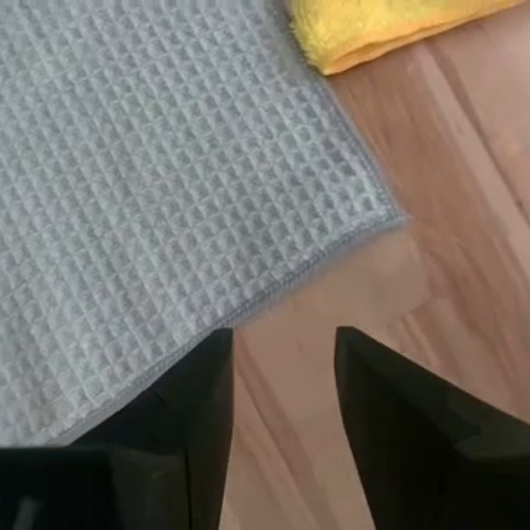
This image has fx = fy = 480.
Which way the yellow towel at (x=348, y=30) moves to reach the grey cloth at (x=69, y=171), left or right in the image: left.
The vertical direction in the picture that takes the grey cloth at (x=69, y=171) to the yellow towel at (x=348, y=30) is up.
